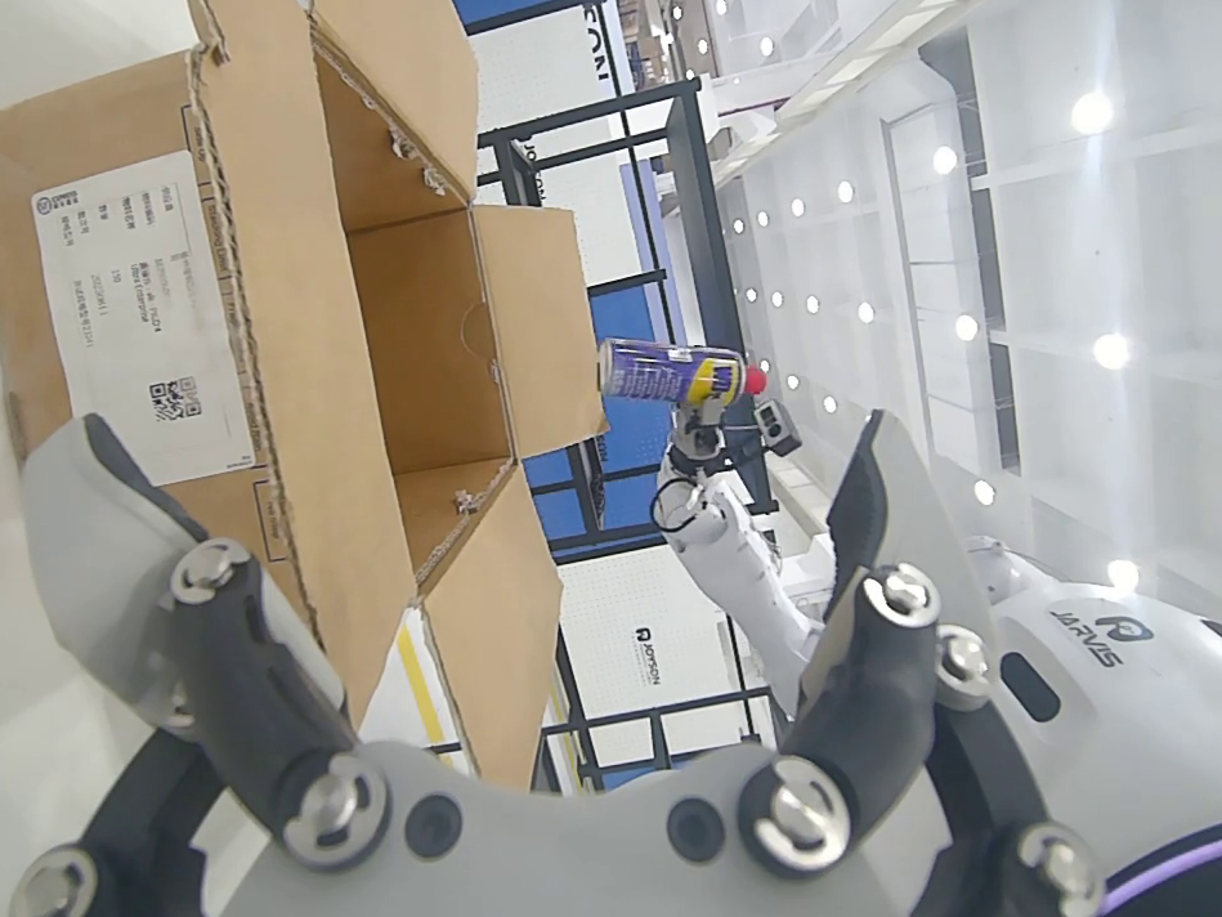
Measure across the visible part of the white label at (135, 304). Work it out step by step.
True size ≈ 12.7 cm
Opposite edges: (107, 171), (174, 481)
Size in the image = √((174 - 107)² + (481 - 171)²) = 317 px
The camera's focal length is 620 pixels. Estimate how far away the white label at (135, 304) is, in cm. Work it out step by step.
Depth = focal length × true size / size in the image = 620 × 12.7 / 317 = 24.8 cm
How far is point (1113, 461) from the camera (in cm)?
417.0
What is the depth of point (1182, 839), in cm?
31.5
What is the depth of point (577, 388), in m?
0.618
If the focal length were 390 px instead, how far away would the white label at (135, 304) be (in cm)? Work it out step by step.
Depth = focal length × true size / size in the image = 390 × 12.7 / 317 = 15.6 cm
